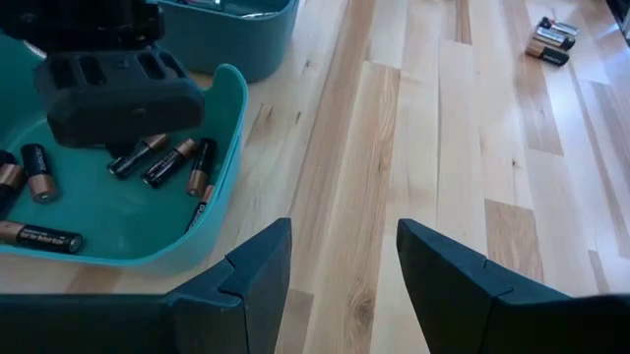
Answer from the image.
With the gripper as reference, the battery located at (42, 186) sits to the left.
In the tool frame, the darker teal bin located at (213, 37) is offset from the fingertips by 10.0 cm left, 7.8 cm up and 19.8 cm forward.
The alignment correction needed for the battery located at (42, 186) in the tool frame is 20.5 cm left and 2.5 cm down.
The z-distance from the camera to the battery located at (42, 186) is 22.3 cm.
